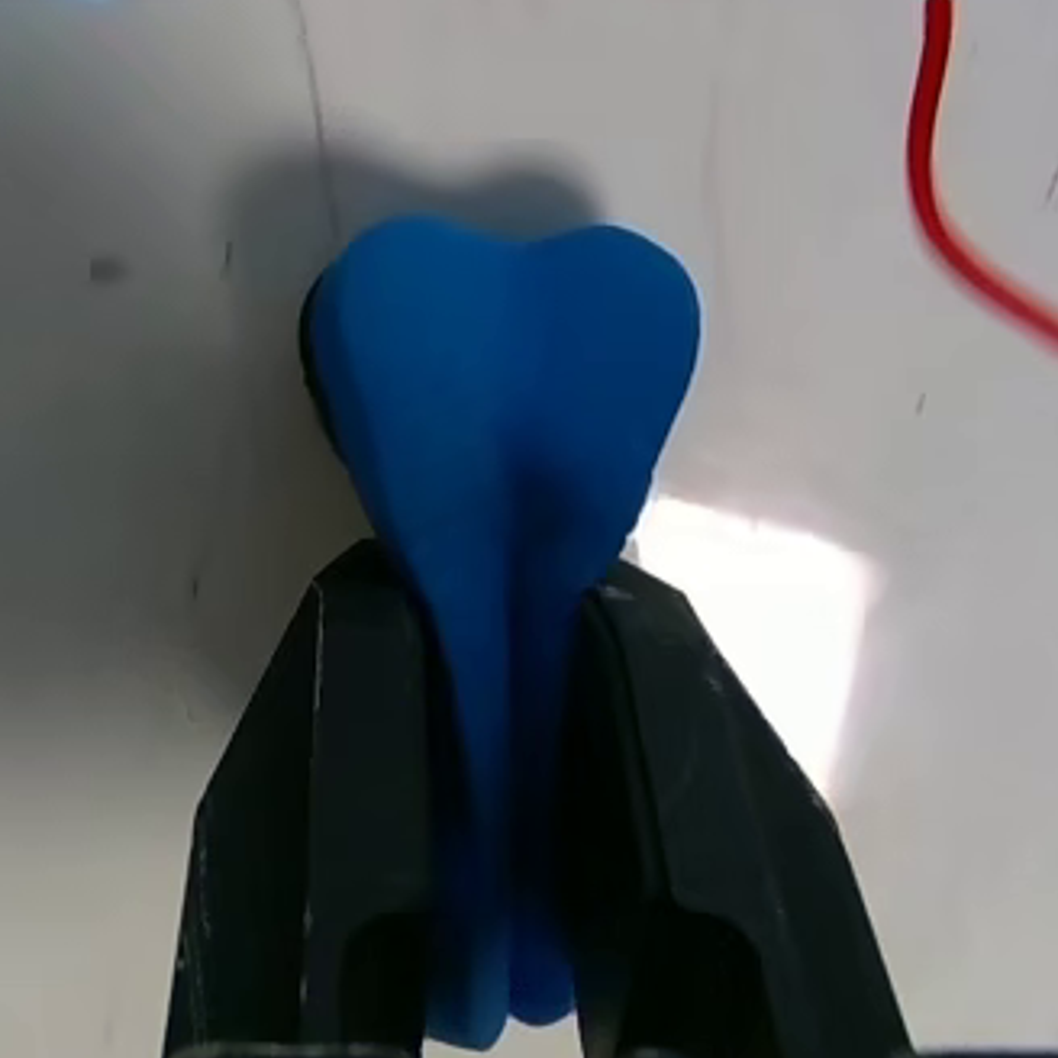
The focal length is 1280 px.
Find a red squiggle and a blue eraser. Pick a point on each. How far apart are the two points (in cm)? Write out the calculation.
Red squiggle: at (1017, 301), depth ≈ 12.9 cm
Blue eraser: at (501, 420), depth ≈ 10.7 cm
Difference in the image plane ≈ 5.6 cm
Depth difference = 12.9 - 10.7 = 2.2 cm
Straight-line distance = sqrt(difference in the image plane^2 + depth difference^2) = sqrt(5.6^2 + 2.2^2) = 6.0 cm
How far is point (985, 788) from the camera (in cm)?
14.4
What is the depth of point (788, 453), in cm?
13.0
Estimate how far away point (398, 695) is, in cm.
9.3
